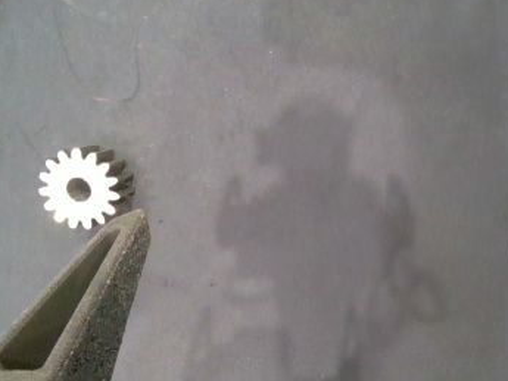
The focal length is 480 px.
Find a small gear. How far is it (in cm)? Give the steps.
Location: (86, 191)
Opposite edges: (44, 196), (132, 178)
Size in pixels = sqrt((132 - 44)^2 + (196 - 178)^2) = 90 px
Physical size ≈ 5.4 cm
Distance from the camera = focal length * physical size / size in pixels = 480 * 5.4 / 90 = 28.8 cm
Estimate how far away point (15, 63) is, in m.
0.306
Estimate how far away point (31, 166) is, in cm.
32.3
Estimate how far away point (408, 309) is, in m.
0.343
